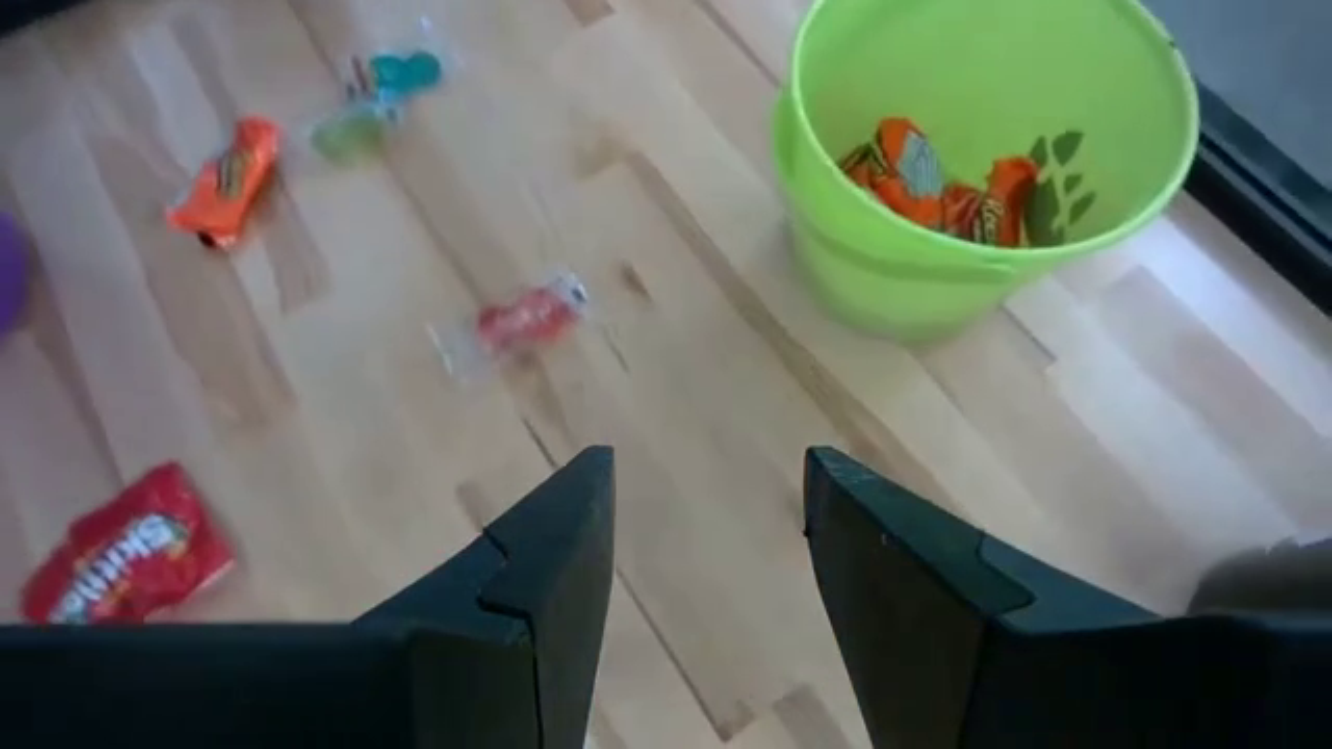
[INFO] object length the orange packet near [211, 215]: 74 mm.
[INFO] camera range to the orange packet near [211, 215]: 354 mm.
